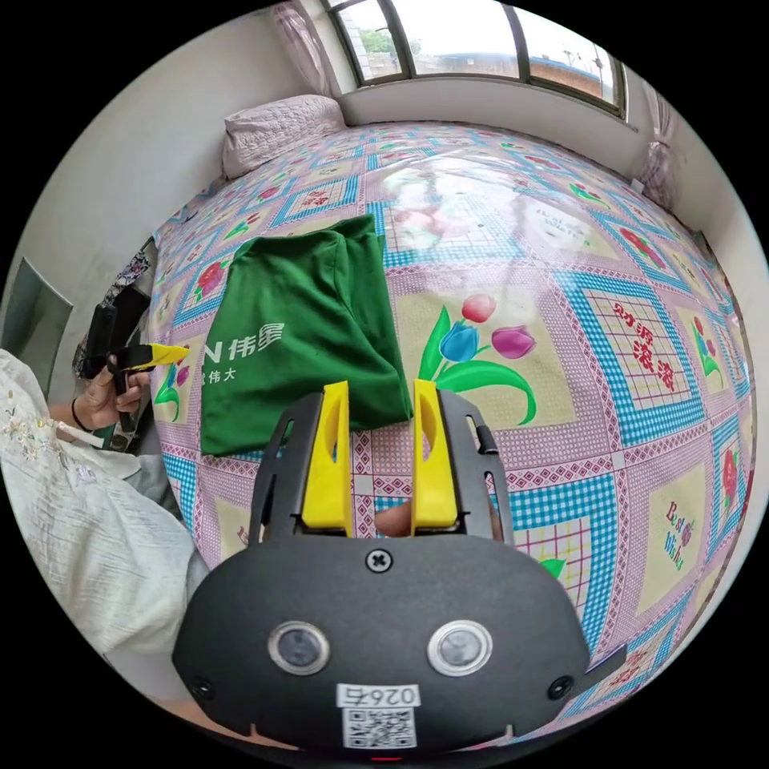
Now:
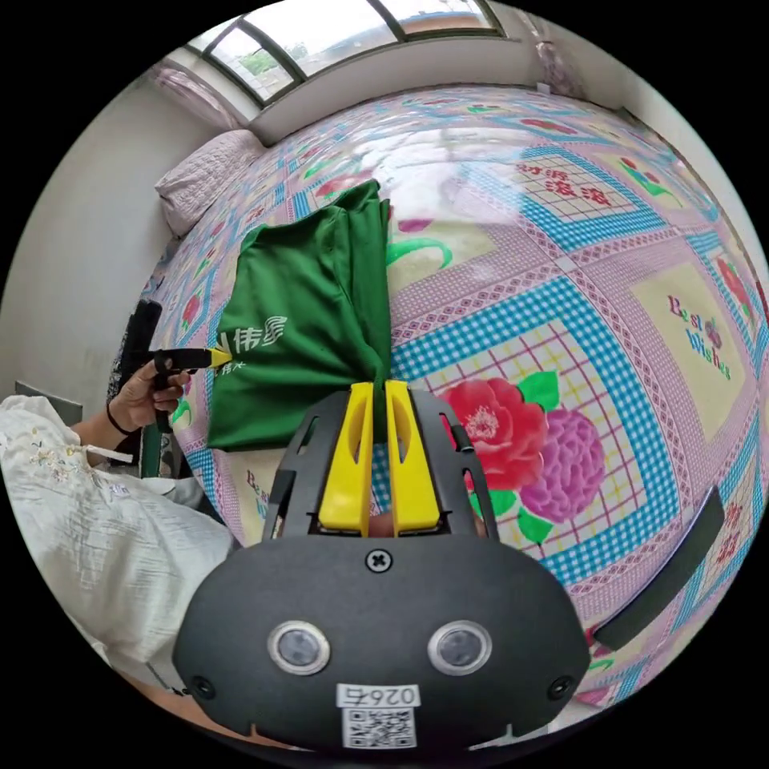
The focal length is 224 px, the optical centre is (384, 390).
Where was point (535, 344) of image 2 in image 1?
[565, 535]
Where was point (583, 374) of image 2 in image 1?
[583, 564]
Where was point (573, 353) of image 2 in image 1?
[585, 547]
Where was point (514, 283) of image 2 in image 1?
[577, 471]
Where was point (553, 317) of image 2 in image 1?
[588, 514]
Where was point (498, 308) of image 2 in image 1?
[554, 494]
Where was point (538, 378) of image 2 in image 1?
[553, 563]
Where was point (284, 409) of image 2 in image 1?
hidden
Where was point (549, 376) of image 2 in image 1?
[560, 563]
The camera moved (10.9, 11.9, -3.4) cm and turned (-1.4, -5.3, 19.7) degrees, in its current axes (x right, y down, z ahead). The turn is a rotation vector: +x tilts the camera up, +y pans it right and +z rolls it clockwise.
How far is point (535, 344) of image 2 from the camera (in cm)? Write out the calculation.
Match in image 1: (565, 535)
Lens distortion: too large to triangulate
Depth by eye ≈ 18.2 cm
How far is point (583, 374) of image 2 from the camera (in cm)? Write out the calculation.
Match in image 1: (583, 564)
Lens distortion: too large to triangulate
Depth by eye ≈ 15.8 cm
